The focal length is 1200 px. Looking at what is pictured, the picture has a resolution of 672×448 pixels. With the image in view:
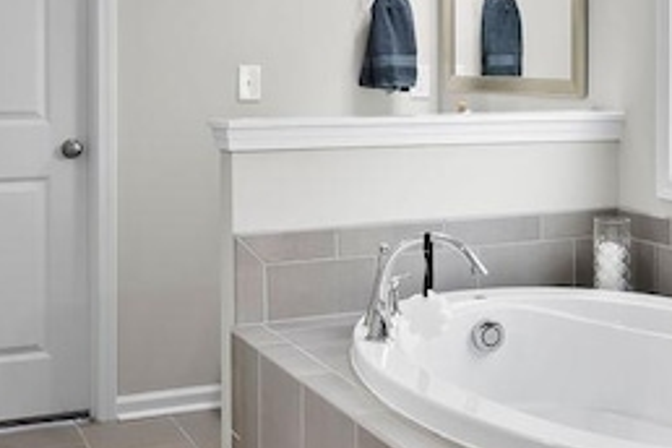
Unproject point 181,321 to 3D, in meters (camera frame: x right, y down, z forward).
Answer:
(-0.51, 0.32, 4.15)

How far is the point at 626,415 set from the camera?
2854mm

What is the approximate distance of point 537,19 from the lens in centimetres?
365

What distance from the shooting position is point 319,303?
3.00 metres

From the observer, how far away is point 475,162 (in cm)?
317

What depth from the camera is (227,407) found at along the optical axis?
3.02 meters

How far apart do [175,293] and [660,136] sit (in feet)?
5.83

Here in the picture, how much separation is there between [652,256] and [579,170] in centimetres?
31

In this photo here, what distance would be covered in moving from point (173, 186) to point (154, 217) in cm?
12

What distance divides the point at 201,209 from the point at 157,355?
0.50m

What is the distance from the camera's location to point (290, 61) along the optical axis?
4.18 metres

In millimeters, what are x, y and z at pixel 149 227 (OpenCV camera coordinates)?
(-605, 7, 4073)

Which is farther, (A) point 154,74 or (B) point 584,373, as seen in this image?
(A) point 154,74

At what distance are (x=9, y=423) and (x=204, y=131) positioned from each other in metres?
1.12

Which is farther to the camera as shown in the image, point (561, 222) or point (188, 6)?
point (188, 6)

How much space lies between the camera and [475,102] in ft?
13.3

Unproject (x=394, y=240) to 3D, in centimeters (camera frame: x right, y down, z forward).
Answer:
(15, 4, 307)

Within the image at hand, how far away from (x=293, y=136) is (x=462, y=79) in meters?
1.34

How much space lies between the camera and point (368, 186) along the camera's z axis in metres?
3.04

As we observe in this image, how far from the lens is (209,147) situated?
13.5ft

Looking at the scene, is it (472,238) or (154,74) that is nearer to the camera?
(472,238)
